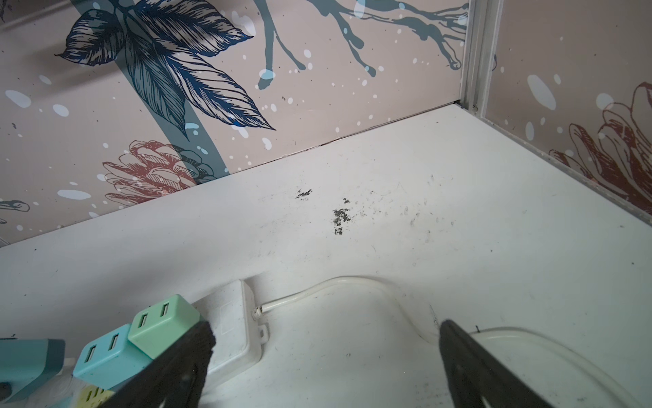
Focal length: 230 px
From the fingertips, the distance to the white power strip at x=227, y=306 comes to 183 mm.
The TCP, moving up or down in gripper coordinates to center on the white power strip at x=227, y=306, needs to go 112 mm down.
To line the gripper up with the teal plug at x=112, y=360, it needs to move 167 mm to the left.
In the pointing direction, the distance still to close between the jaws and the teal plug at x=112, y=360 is 48 mm.
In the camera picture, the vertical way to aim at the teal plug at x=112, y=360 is down.
